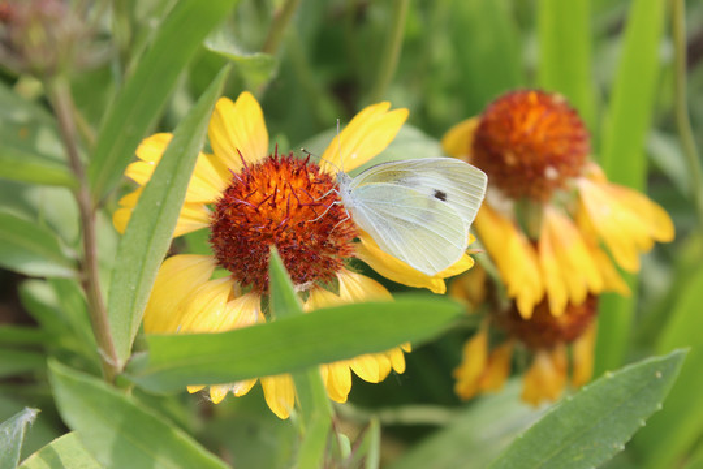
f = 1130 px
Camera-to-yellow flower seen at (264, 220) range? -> Approx. 20.9 cm
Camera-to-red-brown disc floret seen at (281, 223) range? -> Approx. 20.8 cm
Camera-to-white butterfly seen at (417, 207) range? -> Approx. 22.8 cm
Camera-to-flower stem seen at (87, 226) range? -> Approx. 17.4 cm
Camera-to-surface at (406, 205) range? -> Approx. 22.9 cm
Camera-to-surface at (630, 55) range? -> Approx. 29.5 cm
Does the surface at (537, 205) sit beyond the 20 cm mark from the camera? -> Yes
